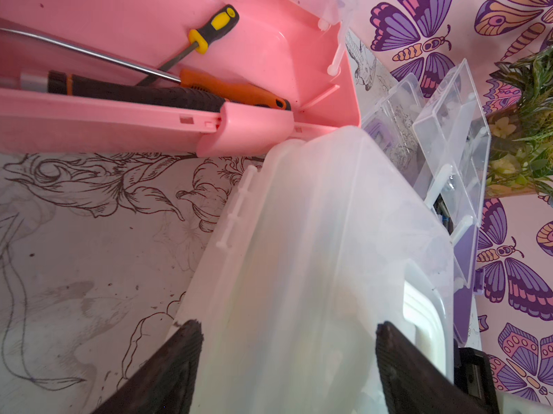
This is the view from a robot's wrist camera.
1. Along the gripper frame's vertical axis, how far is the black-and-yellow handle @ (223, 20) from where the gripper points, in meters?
0.13 meters up
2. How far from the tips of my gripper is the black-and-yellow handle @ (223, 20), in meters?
Roughly 0.24 meters
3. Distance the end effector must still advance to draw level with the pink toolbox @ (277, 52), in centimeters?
Roughly 25 centimeters
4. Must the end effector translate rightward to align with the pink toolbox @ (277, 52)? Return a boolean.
False
